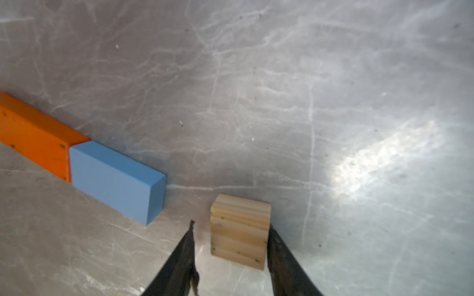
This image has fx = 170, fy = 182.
Please report the distance between the lens and the square block @ (239, 231). Tell me briefly.

Depth: 0.08 m.

wrist cam says up or down from the tool axis for the square block @ (239, 231)? Answer in a sentence.

Move up in the image.

